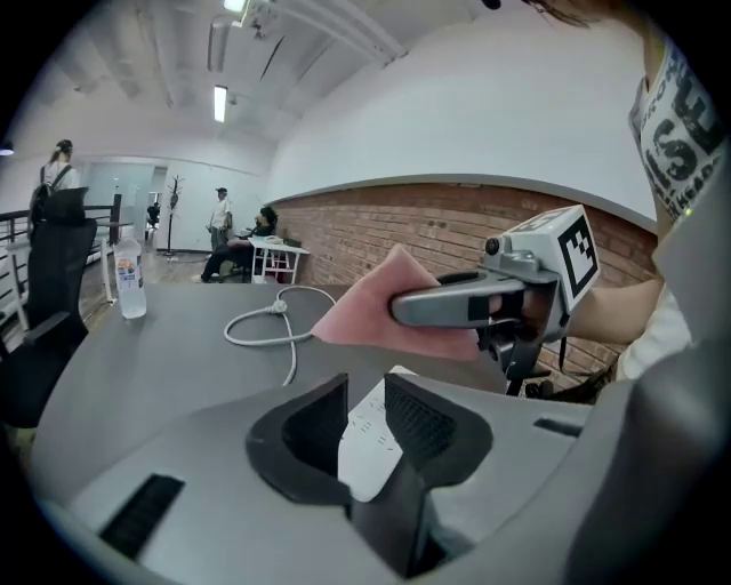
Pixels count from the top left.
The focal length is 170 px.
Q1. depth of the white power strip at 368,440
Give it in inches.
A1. 6.6 in

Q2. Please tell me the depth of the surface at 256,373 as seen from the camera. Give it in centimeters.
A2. 25.0 cm

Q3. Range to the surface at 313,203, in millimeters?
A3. 1973 mm

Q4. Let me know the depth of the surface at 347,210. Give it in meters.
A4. 1.466 m

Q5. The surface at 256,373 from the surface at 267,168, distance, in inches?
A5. 201.1 in

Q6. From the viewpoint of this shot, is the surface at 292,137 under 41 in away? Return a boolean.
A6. false

